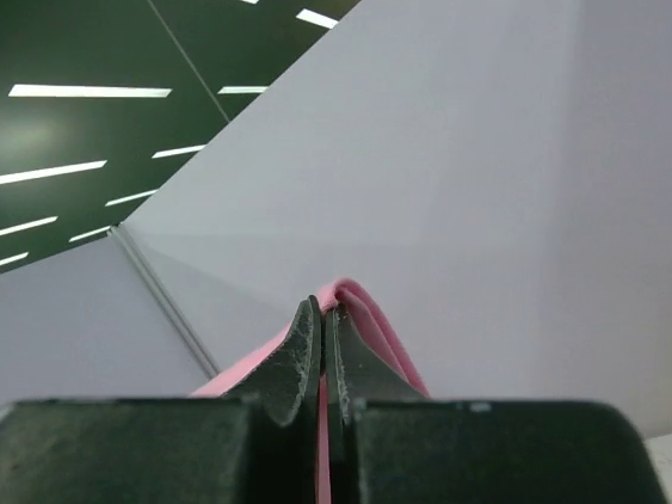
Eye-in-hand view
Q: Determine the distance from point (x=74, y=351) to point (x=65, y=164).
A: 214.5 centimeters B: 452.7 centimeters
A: A
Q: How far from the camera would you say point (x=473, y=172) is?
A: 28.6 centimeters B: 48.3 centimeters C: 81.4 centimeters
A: C
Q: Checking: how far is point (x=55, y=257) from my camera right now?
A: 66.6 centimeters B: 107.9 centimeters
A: B
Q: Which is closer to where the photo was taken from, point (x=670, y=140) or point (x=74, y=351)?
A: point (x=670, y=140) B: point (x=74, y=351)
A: A
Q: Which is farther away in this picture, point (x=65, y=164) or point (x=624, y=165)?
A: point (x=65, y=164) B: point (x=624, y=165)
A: A
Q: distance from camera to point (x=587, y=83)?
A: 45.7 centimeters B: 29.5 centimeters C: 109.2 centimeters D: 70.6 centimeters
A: D
